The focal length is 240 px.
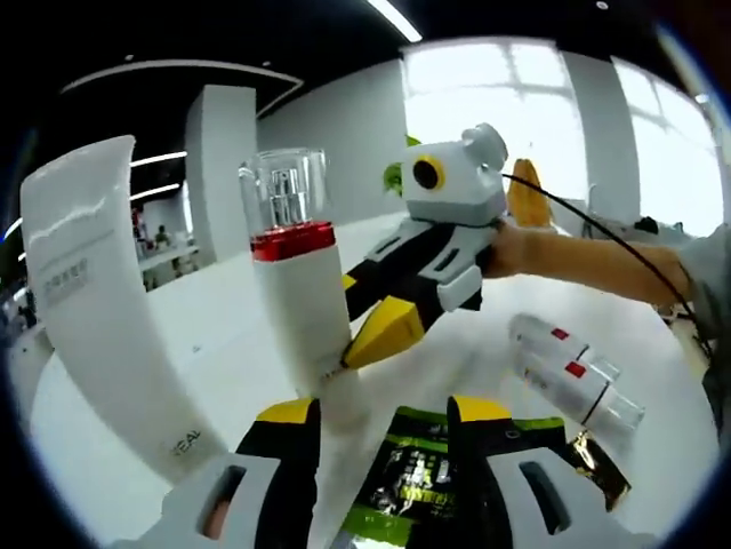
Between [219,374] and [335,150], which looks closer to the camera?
[219,374]

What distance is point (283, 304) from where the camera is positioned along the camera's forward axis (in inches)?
4.32

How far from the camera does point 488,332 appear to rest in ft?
0.788

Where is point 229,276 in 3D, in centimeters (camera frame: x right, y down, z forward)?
(-39.4, -3.3, 55.5)

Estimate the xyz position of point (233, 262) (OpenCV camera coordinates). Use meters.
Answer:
(-0.489, -0.089, 0.715)

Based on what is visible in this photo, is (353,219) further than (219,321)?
Yes

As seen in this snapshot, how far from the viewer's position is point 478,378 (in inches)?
7.07

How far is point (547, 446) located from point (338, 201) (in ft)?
9.941

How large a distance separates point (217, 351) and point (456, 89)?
2745mm

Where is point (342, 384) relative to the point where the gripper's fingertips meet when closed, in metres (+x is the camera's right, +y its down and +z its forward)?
(-0.019, 0.008, 0.014)

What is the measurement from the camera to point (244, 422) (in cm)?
14.6

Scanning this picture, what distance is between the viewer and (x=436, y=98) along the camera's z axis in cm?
187.6

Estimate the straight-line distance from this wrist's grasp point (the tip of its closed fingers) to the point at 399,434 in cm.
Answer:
4.7

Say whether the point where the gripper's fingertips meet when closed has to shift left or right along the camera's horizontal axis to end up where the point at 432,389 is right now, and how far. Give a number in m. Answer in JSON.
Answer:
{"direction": "right", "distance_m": 0.045}

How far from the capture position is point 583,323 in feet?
0.724

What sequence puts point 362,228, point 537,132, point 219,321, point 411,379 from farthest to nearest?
point 537,132
point 362,228
point 219,321
point 411,379

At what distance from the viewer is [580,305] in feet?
0.848

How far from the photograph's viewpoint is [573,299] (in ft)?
0.916

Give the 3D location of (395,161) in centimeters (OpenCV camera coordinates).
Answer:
(18.7, -133.6, 230.7)

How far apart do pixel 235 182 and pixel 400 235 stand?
280.7 cm

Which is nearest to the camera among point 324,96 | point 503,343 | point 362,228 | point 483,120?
point 503,343

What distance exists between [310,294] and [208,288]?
0.517 meters

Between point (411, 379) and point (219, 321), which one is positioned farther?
point (219, 321)

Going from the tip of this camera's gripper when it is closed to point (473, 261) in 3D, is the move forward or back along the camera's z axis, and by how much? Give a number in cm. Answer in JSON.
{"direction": "forward", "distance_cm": 2.4}

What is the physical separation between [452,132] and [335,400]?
256.5cm

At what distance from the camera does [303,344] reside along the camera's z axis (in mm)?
119

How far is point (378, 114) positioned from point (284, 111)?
1.640 metres
